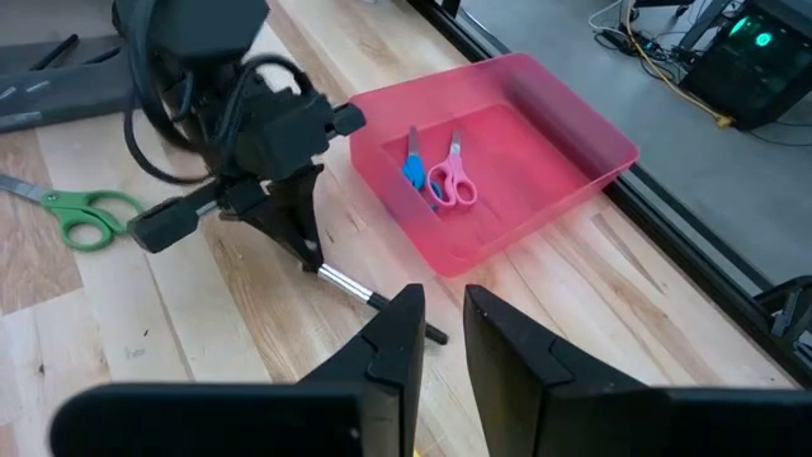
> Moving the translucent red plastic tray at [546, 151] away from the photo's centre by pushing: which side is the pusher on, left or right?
left
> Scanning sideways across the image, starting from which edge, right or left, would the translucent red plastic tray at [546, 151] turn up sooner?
right
